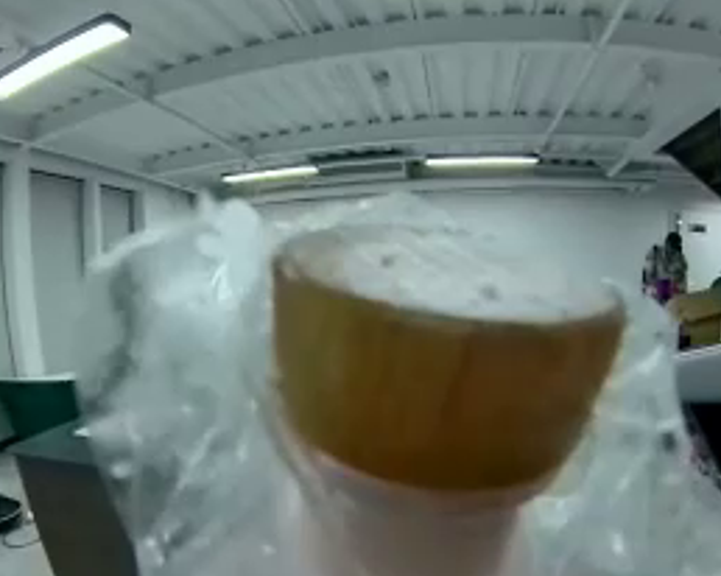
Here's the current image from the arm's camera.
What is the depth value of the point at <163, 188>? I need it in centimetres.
560.4 centimetres

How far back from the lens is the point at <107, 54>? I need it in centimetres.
262.0 centimetres

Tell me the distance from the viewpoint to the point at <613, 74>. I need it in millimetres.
3074 millimetres

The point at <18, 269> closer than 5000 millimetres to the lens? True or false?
True

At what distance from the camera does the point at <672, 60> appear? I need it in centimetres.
261.1 centimetres

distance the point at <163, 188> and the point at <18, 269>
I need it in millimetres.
2553 millimetres

